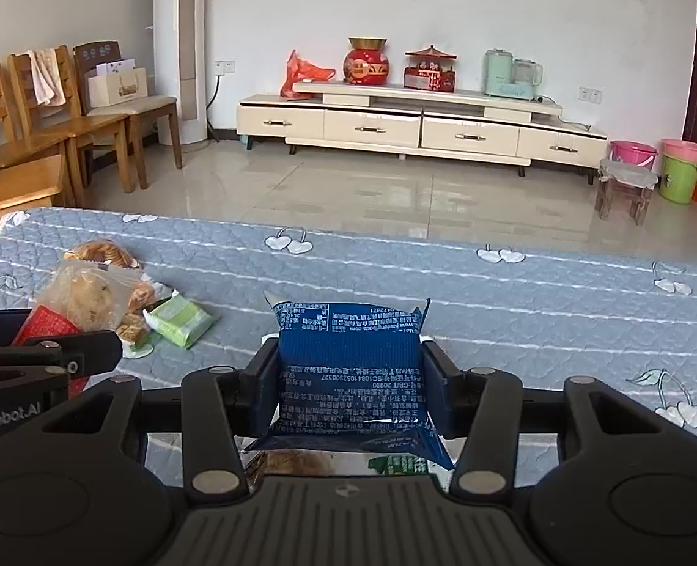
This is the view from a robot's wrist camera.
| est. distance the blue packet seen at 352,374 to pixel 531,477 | 21.5 cm |
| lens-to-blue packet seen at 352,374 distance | 12.2 cm |
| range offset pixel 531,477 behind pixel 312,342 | 14.3 cm |
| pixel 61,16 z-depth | 163.5 cm |
